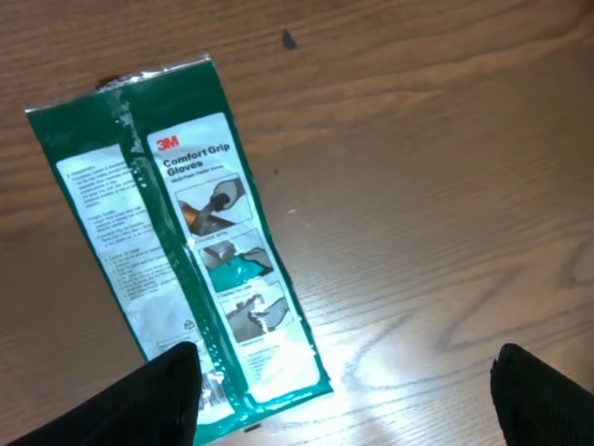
Does the packet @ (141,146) have to move left or right to be centred horizontally in the picture?
a) left
b) right
-> b)
In the picture, does the path from the barcode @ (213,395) to the packet go down or up?
a) up
b) down
-> a)
If the gripper were moved to the right, would it end up farther from the barcode?
a) No
b) Yes
-> b)
Would a 0.1 metres forward shift leave the gripper's fingertips short of the barcode?
a) Yes
b) No
-> a)
